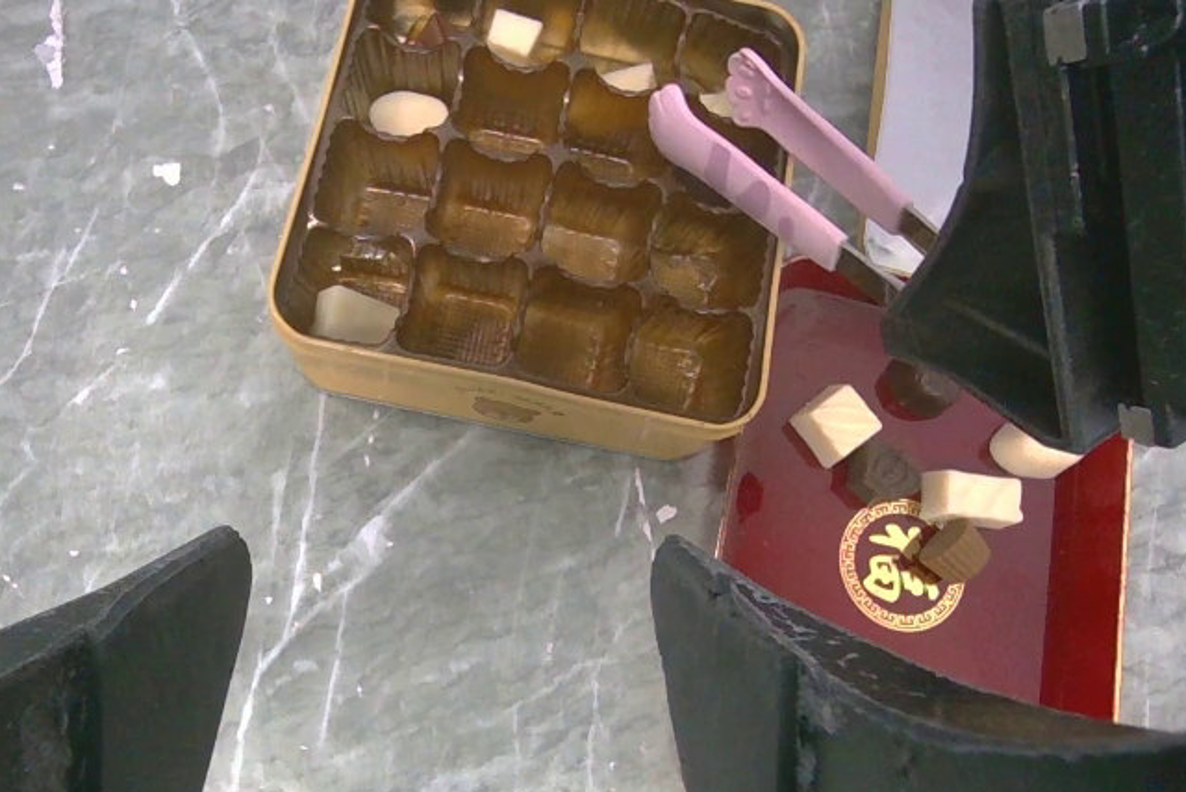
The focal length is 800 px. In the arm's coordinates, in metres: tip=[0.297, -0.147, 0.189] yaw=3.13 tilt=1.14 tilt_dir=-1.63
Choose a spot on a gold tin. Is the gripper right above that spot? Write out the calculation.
Gold tin: at (577, 277)
Going straight down, the gripper lands at: (410, 602)
Offset right in the image ≈ 0.058 m
Offset up in the image ≈ 0.121 m
Image right, in the arm's axes = (cos(yaw), sin(yaw)) = (cos(3.13), sin(3.13)) = (-1.000, 0.012)
Image up, in the arm's axes = (-sin(yaw), cos(yaw)) = (-0.012, -1.000)
Move = offset right * image right + offset up * image up = 0.058 * (-1.000, 0.012) + 0.121 * (-0.012, -1.000) = (-0.059, -0.120) m
New position = tip + move = (0.297, -0.147) + (-0.059, -0.120) = (0.238, -0.267) m
Length of the move = sqrt((-0.059)^2 + (-0.120)^2) = 0.134 m
Lined up (within 0.02 m)? 0.134 >= 0.02, so no
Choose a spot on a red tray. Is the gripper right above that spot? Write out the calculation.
Red tray: at (1014, 631)
Going straight down, the gripper lands at: (410, 602)
Offset right in the image ≈ 0.253 m
Offset up in the image ≈ -0.008 m
Image right, in the arm's axes = (cos(yaw), sin(yaw)) = (cos(3.13), sin(3.13)) = (-1.000, 0.012)
Image up, in the arm's axes = (-sin(yaw), cos(yaw)) = (-0.012, -1.000)
Move = offset right * image right + offset up * image up = 0.253 * (-1.000, 0.012) + (-0.008) * (-0.012, -1.000) = (-0.253, 0.011) m
New position = tip + move = (0.297, -0.147) + (-0.253, 0.011) = (0.044, -0.136) m
Length of the move = sqrt((-0.253)^2 + 0.011^2) = 0.253 m
Lined up (within 0.02 m)? 0.253 >= 0.02, so no
